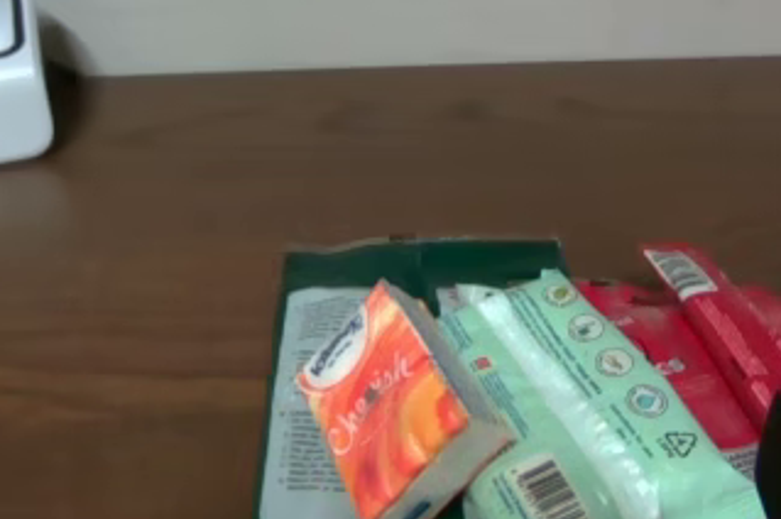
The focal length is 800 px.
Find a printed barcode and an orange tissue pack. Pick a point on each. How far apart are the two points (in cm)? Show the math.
Printed barcode: at (542, 483), depth ≈ 24.5 cm
Orange tissue pack: at (412, 424), depth ≈ 24.7 cm
Difference in the image plane ≈ 4.4 cm
Depth difference = 24.7 - 24.5 = 0.2 cm
Straight-line distance = √(difference in the image plane² + depth difference²) = √(4.4² + 0.2²) = 4.4 cm
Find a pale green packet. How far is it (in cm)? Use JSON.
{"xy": [613, 493], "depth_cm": 23.9}
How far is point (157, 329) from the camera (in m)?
0.365
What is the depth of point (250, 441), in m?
0.307
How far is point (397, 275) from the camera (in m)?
0.384
